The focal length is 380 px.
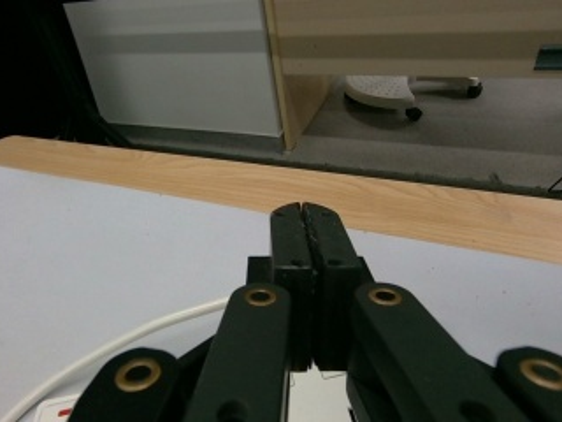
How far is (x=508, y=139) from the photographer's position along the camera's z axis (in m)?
1.450

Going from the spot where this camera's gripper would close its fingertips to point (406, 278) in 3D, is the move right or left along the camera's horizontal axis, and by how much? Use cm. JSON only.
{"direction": "right", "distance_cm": 7.9}

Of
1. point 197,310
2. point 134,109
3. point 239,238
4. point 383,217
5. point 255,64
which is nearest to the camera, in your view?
point 197,310

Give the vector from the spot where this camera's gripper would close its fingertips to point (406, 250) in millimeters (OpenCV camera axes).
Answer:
(85, 22, 166)

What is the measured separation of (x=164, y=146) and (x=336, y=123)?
2.501 ft

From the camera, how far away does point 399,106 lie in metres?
1.633

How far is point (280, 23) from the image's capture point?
1.251 metres

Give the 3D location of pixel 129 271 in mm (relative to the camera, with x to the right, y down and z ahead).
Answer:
(-121, 48, 299)

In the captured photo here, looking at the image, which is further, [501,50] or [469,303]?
[501,50]

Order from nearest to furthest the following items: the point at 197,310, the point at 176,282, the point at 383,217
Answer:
the point at 197,310
the point at 176,282
the point at 383,217

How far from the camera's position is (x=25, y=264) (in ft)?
1.053

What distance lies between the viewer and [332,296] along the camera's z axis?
0.076 metres

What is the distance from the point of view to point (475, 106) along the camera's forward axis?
1.675 m

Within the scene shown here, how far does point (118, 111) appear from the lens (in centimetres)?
163.2

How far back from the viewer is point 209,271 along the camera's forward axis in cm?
28.7

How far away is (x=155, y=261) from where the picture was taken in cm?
30.4

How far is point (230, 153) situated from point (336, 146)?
43.3cm

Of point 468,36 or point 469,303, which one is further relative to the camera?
point 468,36

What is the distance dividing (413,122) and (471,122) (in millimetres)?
223

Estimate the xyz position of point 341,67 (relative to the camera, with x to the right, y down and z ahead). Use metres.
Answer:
(0.202, -0.479, 1.283)

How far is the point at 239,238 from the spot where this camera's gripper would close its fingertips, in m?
0.204

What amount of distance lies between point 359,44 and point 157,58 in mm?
749

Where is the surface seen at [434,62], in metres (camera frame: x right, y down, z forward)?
(0.470, -0.455, 1.180)

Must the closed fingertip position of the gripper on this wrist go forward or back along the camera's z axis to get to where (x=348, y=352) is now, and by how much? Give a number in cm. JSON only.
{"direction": "back", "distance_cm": 3.5}

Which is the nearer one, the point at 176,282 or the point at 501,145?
the point at 176,282

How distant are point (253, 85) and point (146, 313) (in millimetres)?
1257

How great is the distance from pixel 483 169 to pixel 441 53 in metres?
0.429
